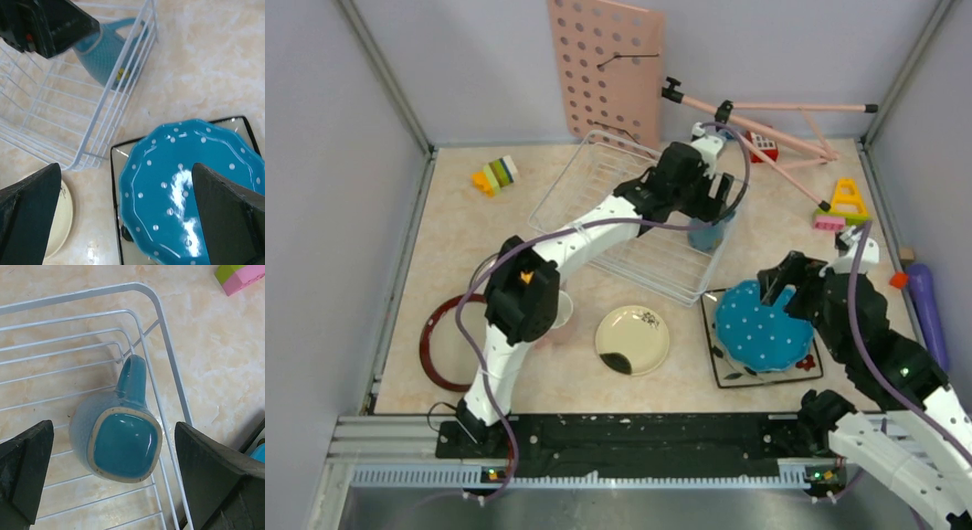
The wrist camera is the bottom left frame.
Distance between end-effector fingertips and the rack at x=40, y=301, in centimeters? 12.2
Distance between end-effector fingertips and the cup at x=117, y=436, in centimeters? 1.1
